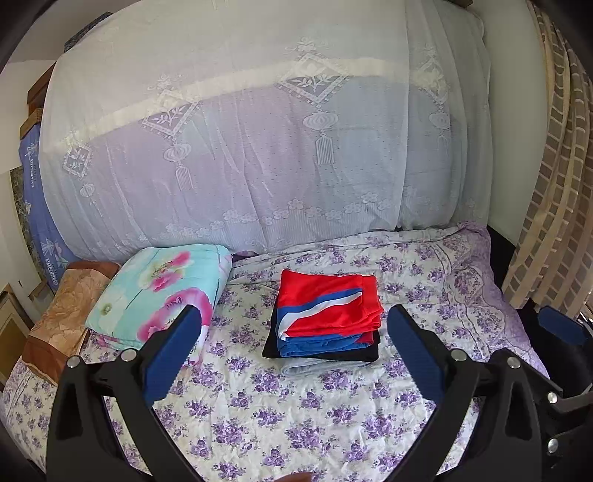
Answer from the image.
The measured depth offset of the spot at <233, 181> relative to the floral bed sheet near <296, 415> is 28.1 cm.
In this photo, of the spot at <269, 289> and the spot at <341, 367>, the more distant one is the spot at <269, 289>.
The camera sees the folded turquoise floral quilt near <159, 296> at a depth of 56.1 cm.
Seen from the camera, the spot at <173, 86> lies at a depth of 50.2 cm.
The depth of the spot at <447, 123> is 53.2 cm.
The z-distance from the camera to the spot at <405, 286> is 63.7 cm.
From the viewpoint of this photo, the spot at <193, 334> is 10.4 cm away.
